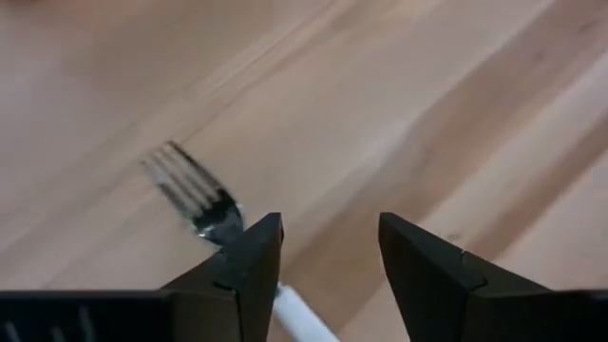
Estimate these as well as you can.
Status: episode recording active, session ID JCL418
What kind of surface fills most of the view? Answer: It is a light brown wooden surface.
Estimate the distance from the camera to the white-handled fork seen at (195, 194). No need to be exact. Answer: 15 centimeters.
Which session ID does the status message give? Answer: Session ID JCL418
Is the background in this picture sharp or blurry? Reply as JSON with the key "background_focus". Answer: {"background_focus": "blurry"}
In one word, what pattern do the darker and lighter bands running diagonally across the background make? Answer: Stripes
